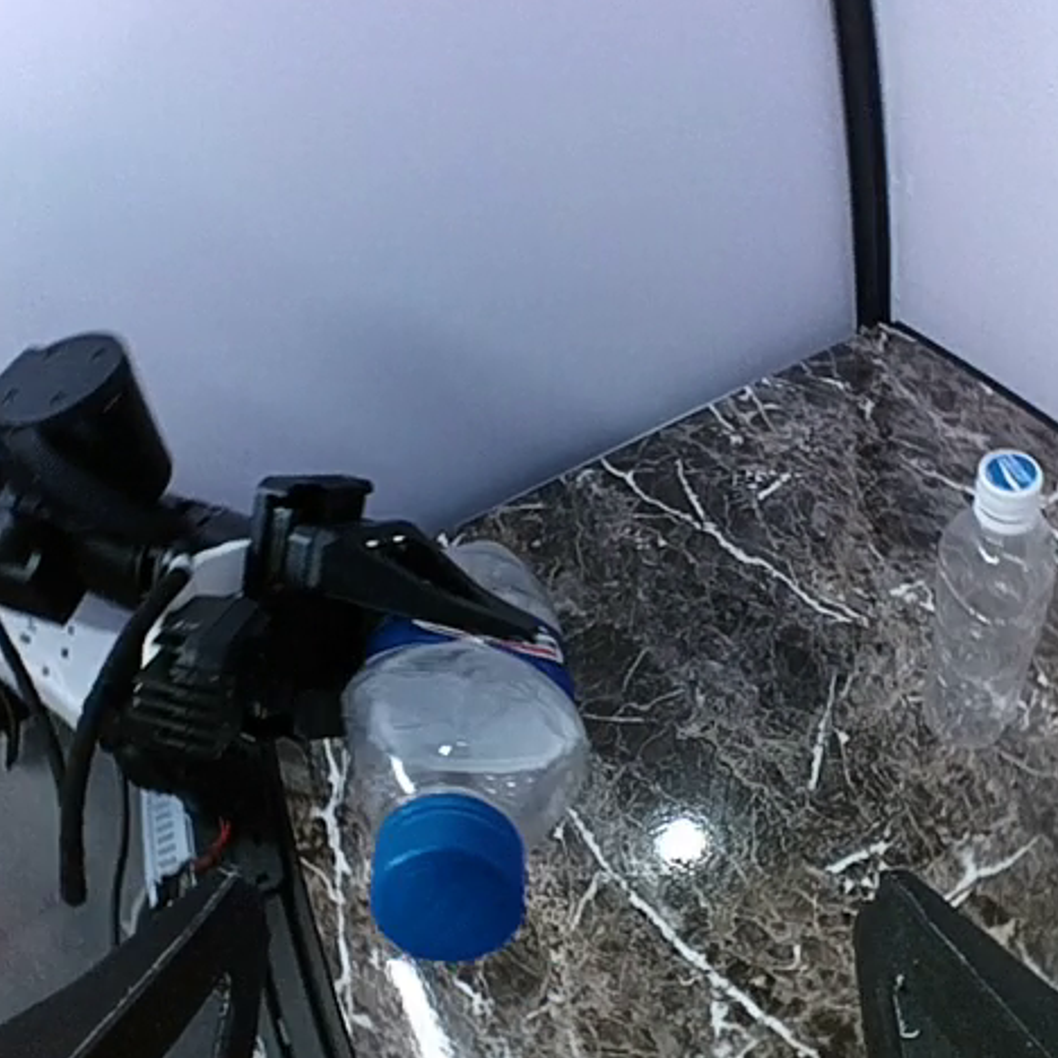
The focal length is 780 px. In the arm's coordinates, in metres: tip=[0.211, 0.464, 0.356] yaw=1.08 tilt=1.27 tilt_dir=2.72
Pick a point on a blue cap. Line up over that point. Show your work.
Blue cap: pixel (451, 873)
Spot straight below the gripper: below the picture
Offset right in the picture: about -0.028 m
Offset up in the picture: about 0.021 m
Picture right, in the arm's axes = (cos(yaw), sin(yaw)) = (cos(1.08), sin(1.08)) = (0.471, 0.882)
Picture up, in the arm's axes = (-sin(yaw), cos(yaw)) = (-0.882, 0.471)
Move = offset right * picture right + offset up * picture up = -0.028 * (0.471, 0.882) + 0.021 * (-0.882, 0.471) = (-0.032, -0.015) m
Goal = tip + move = (0.211, 0.464) + (-0.032, -0.015) = (0.179, 0.449) m
Distance to move = sqrt((-0.032)^2 + (-0.015)^2) = 0.035 m
Lined up to begin with (within 0.02 m)? 0.035 >= 0.02, so no
